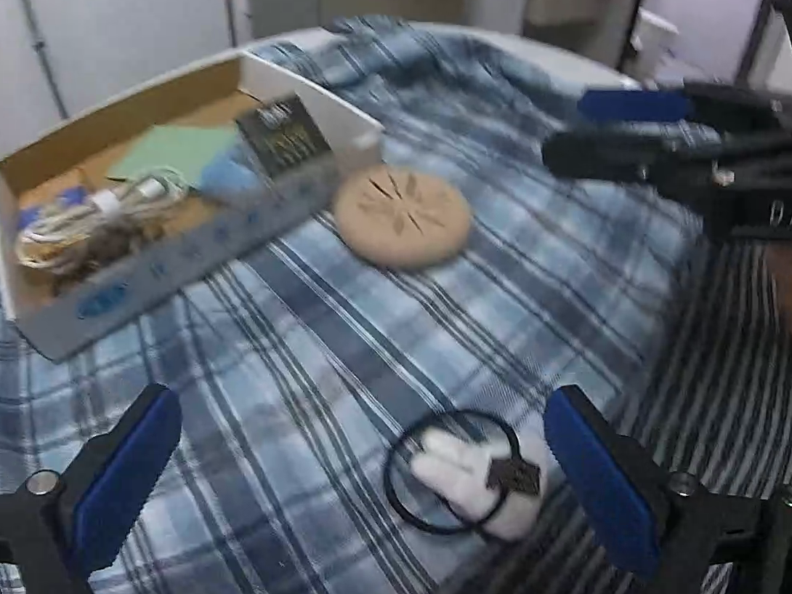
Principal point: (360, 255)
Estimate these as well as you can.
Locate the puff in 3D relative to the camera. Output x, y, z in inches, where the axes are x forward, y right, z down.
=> [9.9, 0.9, -0.9]
